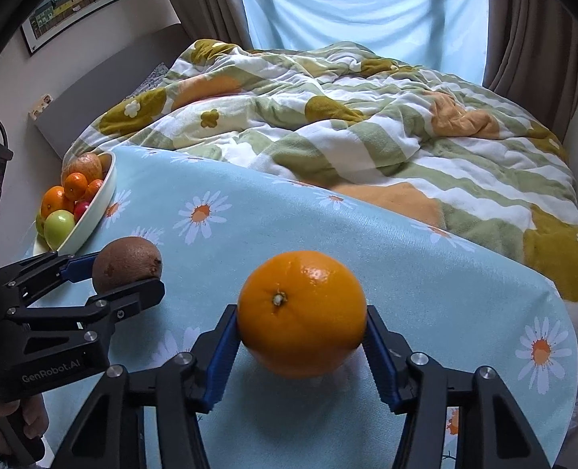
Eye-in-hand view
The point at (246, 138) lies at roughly 56 cm from the camera.
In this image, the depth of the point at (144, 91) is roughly 99 cm.
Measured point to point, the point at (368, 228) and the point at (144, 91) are 141 cm apart.
